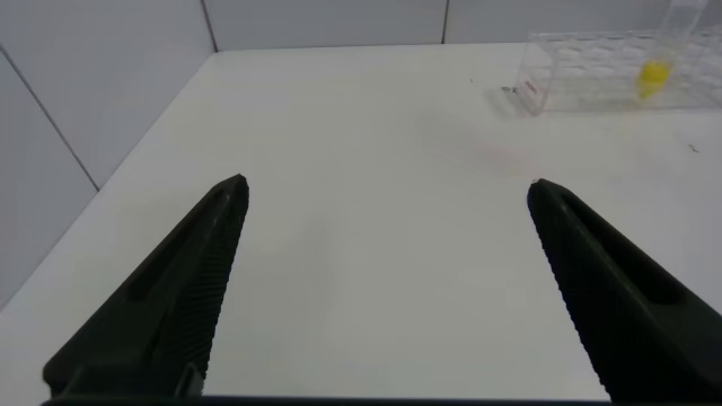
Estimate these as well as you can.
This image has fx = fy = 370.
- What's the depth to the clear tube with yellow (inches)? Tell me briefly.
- About 16.0in.
